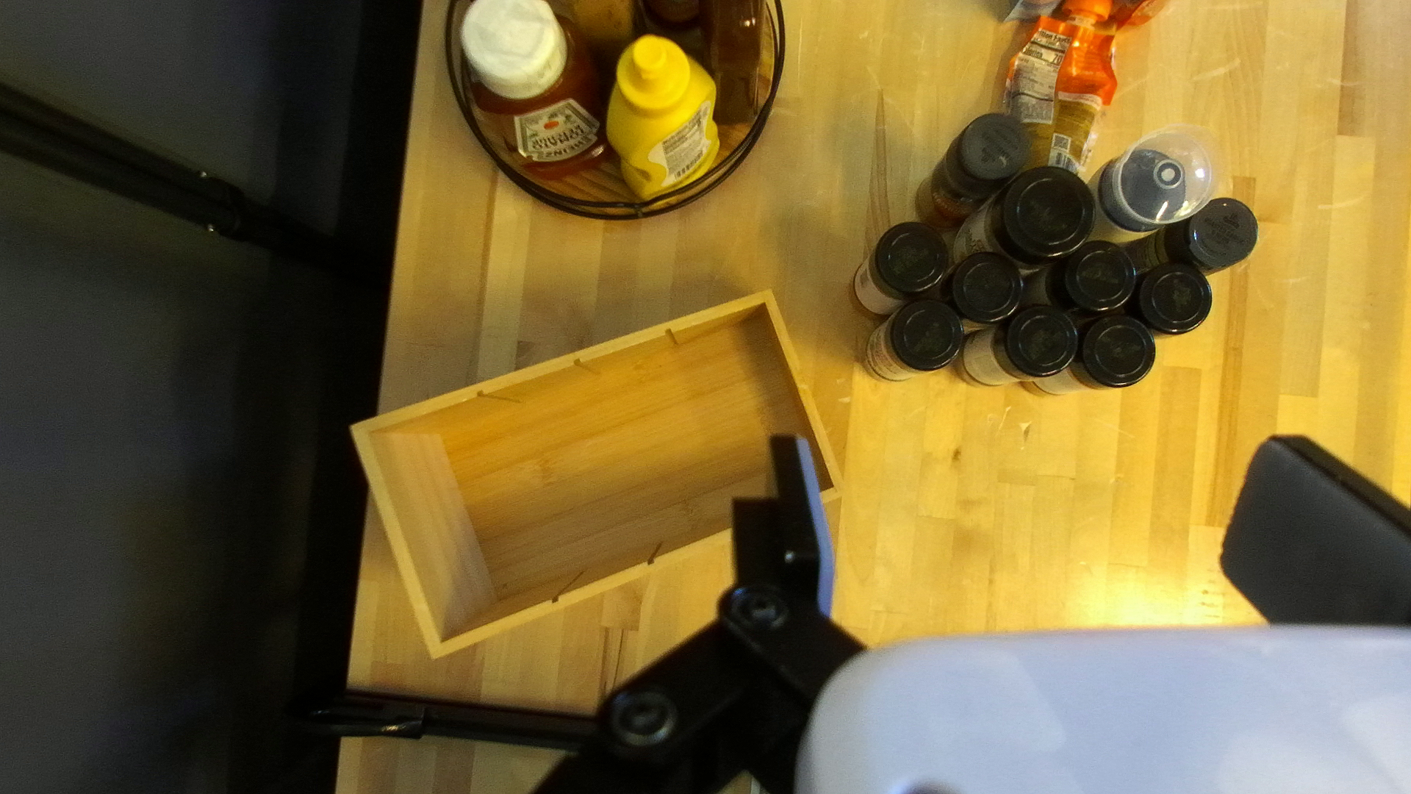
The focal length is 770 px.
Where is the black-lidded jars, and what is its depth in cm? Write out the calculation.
Pixel: (1043, 214)
Endpoints: (996, 195), (1052, 260)
Span in the image = √((1052 − 996)² + (260 − 195)²) = 86 px
Real span ≈ 5.1 cm
Depth = focal length × real span / span in the image = 770 × 5.1 / 86 = 45.7 cm
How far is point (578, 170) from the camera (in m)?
0.520
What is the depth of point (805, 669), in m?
0.095
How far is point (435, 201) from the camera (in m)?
0.592
